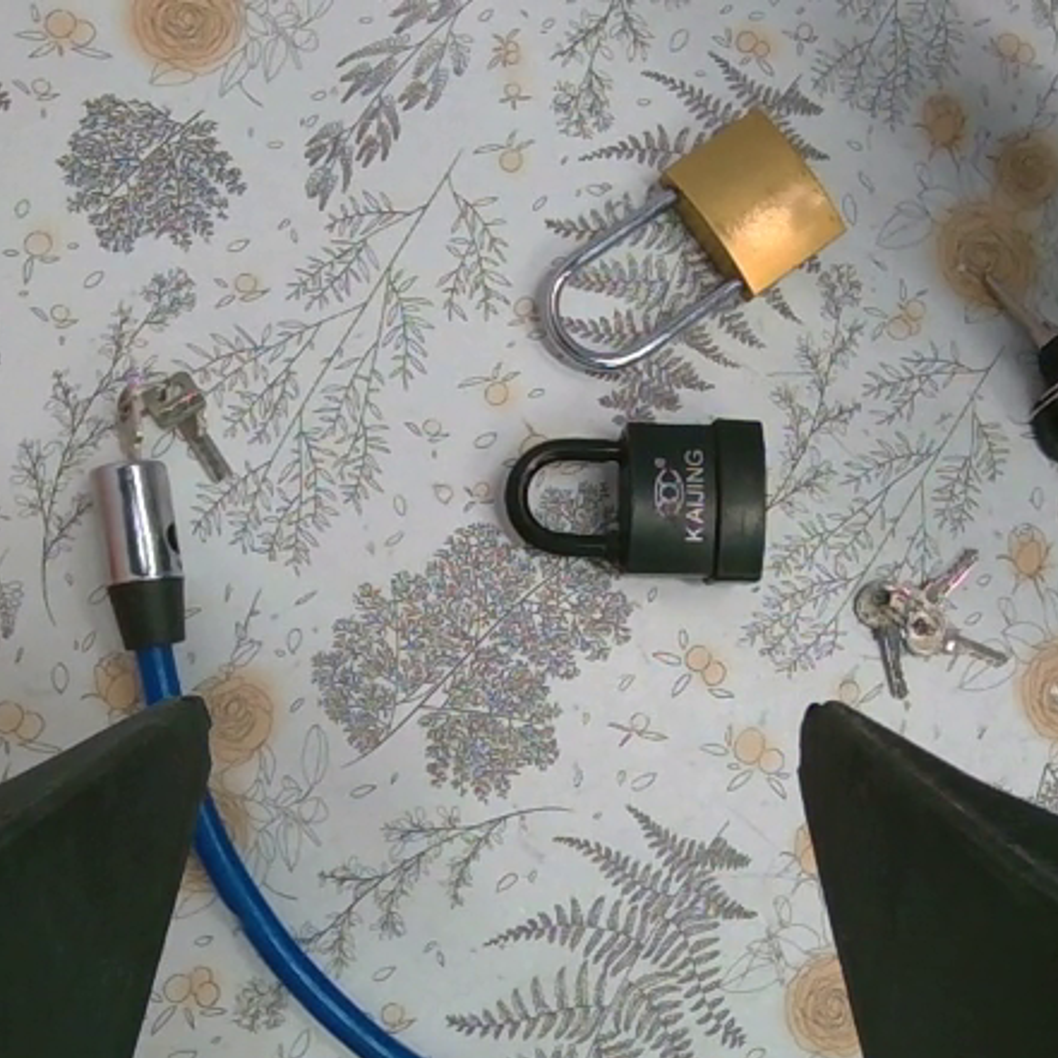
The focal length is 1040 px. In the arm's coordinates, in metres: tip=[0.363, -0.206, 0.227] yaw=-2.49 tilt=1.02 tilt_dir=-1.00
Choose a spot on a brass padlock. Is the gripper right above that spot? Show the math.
Brass padlock: pixel (742, 190)
Spot straight below the gripper: (430, 726)
Offset right in the image: about 0.108 m
Offset up in the image: about 0.193 m
Image right, in the arm's axes = (cos(yaw), sin(yaw)) = (cos(-2.49), sin(-2.49)) = (-0.795, -0.606)
Image up, in the arm's axes = (-sin(yaw), cos(yaw)) = (0.606, -0.795)
Move = offset right * image right + offset up * image up = 0.108 * (-0.795, -0.606) + 0.193 * (0.606, -0.795) = (0.031, -0.219) m
Goal = tip + move = (0.363, -0.206) + (0.031, -0.219) = (0.394, -0.425) m
Distance to move = sqrt(0.031^2 + (-0.219)^2) = 0.221 m
Lined up (within 0.02 m)? 0.221 >= 0.02, so no
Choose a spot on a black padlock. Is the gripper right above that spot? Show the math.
Black padlock: pixel (694, 466)
Spot straight below the gripper: (430, 726)
Offset right in the image: about 0.087 m
Offset up in the image: about 0.089 m
Image right, in the arm's axes = (cos(yaw), sin(yaw)) = (cos(-2.49), sin(-2.49)) = (-0.795, -0.606)
Image up, in the arm's axes = (-sin(yaw), cos(yaw)) = (0.606, -0.795)
Move = offset right * image right + offset up * image up = 0.087 * (-0.795, -0.606) + 0.089 * (0.606, -0.795) = (-0.015, -0.123) m
Goal = tip + move = (0.363, -0.206) + (-0.015, -0.123) = (0.348, -0.329) m
Distance to move = sqrt((-0.015)^2 + (-0.123)^2) = 0.124 m
Lined up (within 0.02 m)? 0.124 >= 0.02, so no
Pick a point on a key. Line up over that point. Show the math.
Key: pixel (178, 397)
Spot straight below the gripper: (430, 726)
Offset right in the image: about -0.090 m
Offset up in the image: about 0.113 m
Image right, in the arm's axes = (cos(yaw), sin(yaw)) = (cos(-2.49), sin(-2.49)) = (-0.795, -0.606)
Image up, in the arm's axes = (-sin(yaw), cos(yaw)) = (0.606, -0.795)
Move = offset right * image right + offset up * image up = -0.090 * (-0.795, -0.606) + 0.113 * (0.606, -0.795) = (0.140, -0.035) m
Goal = tip + move = (0.363, -0.206) + (0.140, -0.035) = (0.503, -0.241) m
Distance to move = sqrt(0.140^2 + (-0.035)^2) = 0.144 m
Lined up to begin with (within 0.02 m)? 0.144 >= 0.02, so no
